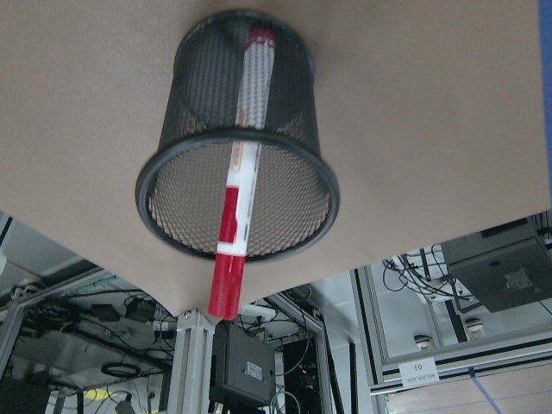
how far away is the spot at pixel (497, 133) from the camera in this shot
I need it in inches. Roughly 11.5 in.
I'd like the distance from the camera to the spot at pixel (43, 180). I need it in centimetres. 31.7 cm, roughly.
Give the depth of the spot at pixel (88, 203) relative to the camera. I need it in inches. Depth: 13.3 in.
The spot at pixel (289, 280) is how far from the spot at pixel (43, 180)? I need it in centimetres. approx 28.0 cm
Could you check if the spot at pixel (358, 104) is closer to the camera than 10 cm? No.
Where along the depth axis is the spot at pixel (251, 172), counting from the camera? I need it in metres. 0.165 m, roughly.
